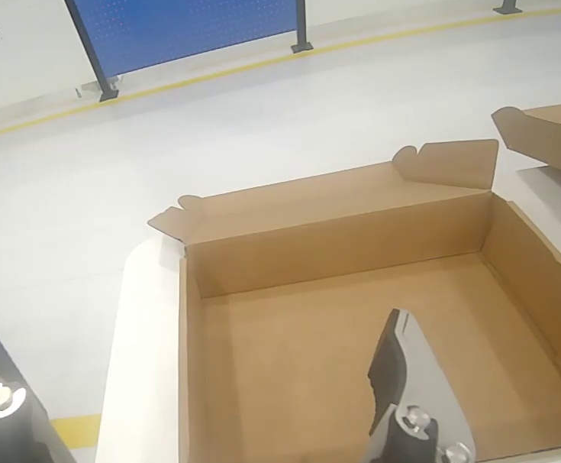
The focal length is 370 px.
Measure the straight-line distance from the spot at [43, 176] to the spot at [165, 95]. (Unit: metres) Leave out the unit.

1.11

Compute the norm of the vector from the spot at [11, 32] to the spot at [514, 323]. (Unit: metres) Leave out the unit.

3.34

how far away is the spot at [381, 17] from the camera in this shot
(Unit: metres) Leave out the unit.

3.03

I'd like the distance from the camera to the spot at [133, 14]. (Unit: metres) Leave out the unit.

2.61

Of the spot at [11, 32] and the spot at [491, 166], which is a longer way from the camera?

spot at [11, 32]

